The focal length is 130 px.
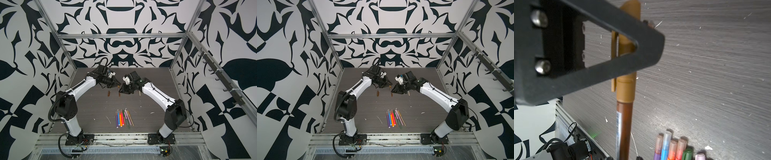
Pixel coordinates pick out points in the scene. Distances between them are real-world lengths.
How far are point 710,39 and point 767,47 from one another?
7.0 cm

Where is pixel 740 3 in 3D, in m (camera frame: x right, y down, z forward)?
(0.140, -0.103, 0.214)

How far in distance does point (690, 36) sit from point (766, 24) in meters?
0.10

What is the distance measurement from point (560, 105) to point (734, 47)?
70.5 cm

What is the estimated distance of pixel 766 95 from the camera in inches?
7.84

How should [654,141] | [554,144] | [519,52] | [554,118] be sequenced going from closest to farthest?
[519,52] → [654,141] → [554,144] → [554,118]

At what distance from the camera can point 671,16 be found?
273mm

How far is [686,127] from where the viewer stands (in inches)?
10.31

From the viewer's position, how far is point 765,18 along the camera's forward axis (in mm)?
200

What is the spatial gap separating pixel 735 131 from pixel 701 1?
0.21 m

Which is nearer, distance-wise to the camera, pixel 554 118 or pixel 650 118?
pixel 650 118

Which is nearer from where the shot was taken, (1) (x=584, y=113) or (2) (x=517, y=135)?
(1) (x=584, y=113)

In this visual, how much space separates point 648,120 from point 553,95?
10.84 inches

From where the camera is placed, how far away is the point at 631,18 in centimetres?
6.4

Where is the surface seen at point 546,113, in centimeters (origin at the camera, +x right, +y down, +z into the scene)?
(-50.6, 16.6, 61.0)

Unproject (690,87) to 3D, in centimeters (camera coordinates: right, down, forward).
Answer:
(8.9, 1.4, 25.5)

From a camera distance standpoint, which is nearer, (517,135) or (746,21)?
(746,21)

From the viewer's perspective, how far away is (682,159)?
251mm

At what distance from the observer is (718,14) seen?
22.9 cm

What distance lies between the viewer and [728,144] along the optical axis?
22.5cm

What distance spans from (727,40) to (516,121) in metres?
0.80

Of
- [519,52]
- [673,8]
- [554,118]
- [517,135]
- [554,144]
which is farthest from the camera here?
[554,118]

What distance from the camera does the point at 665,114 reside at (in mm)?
287
